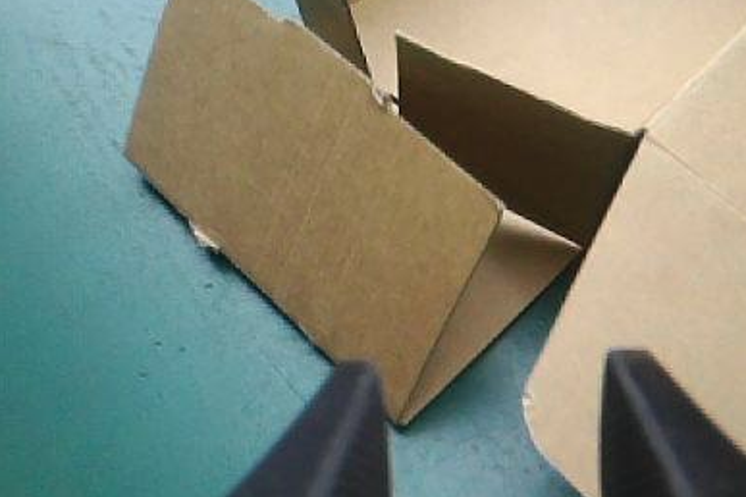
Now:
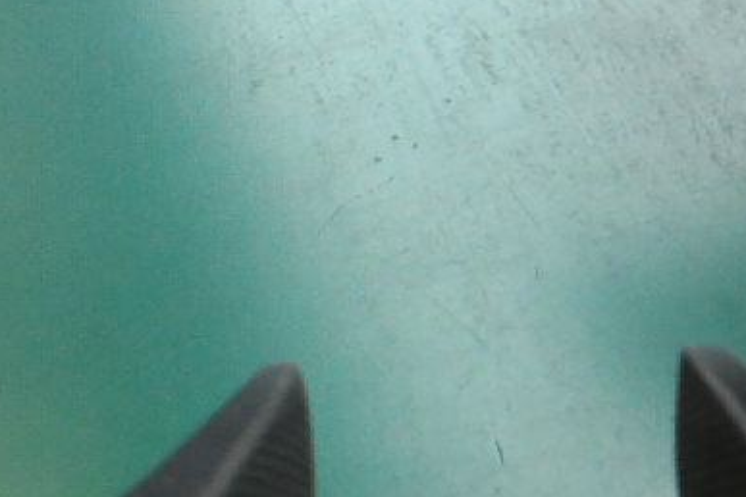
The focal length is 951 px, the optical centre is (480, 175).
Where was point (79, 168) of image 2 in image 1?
out of view
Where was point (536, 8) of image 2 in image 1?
hidden
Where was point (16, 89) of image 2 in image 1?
out of view
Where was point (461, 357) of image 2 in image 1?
out of view
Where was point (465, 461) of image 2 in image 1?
out of view
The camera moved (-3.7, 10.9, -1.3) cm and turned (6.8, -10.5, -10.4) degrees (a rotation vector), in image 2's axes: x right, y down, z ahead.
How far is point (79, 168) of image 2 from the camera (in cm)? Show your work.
In image 1: out of view, so can't triangulate
Depth ≈ 40.4 cm
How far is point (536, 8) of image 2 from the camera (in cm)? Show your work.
In image 1: hidden, so can't triangulate
Depth ≈ 44.3 cm
